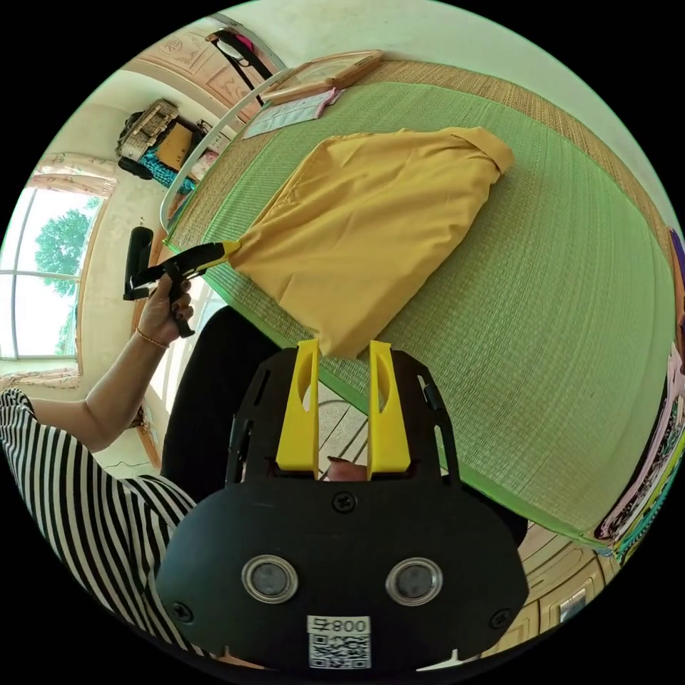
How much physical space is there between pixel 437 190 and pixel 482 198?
0.076m

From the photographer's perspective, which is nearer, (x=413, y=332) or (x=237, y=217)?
(x=413, y=332)

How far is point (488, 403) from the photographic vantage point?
0.760 feet

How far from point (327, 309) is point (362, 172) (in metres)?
0.262

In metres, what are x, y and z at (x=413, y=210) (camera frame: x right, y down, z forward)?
(0.098, -0.202, 0.240)

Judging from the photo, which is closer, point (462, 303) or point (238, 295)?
point (462, 303)

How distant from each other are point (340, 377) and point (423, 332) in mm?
143

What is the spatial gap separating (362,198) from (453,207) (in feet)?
0.475

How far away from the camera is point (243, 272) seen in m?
0.347

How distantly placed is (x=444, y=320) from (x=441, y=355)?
0.049 m

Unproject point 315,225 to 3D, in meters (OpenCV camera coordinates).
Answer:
(-0.050, -0.208, 0.297)

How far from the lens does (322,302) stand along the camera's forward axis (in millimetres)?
288

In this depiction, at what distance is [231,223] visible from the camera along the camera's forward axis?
1.346 feet

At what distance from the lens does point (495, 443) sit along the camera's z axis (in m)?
0.222

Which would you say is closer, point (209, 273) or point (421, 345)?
point (421, 345)

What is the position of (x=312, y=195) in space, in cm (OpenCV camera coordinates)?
(-6.2, -29.1, 31.1)

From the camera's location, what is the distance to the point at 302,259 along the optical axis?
1.007 ft

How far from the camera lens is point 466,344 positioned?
248 millimetres

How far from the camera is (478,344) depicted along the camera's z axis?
24.2 centimetres

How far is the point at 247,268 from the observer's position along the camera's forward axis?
34.1cm

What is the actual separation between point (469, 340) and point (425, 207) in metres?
0.199
